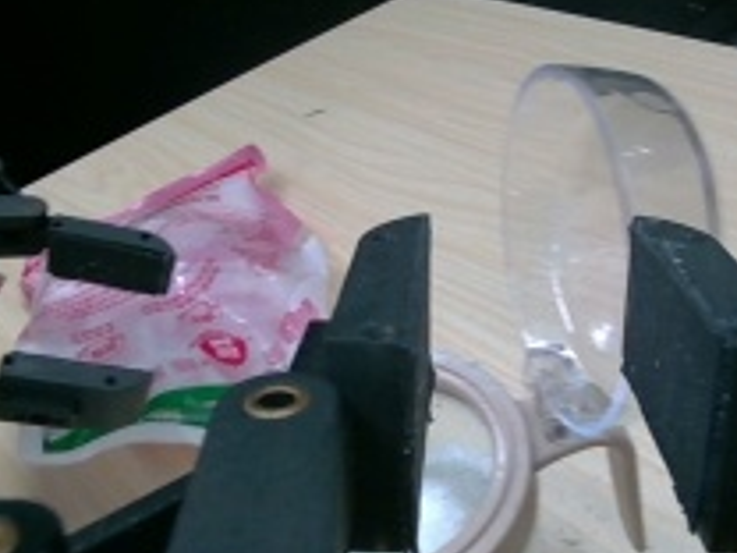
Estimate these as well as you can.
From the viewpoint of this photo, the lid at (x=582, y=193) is nineteen centimetres away.
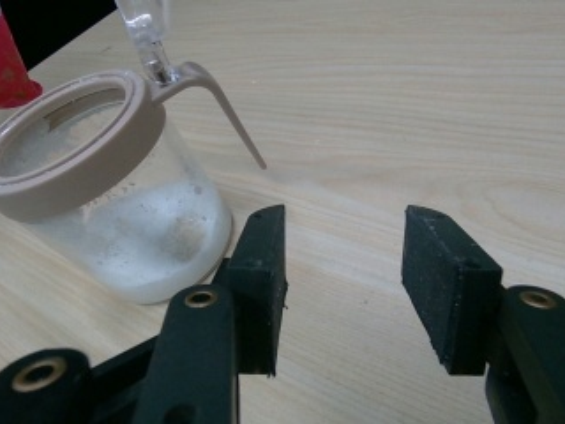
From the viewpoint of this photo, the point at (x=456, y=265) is seven centimetres away.
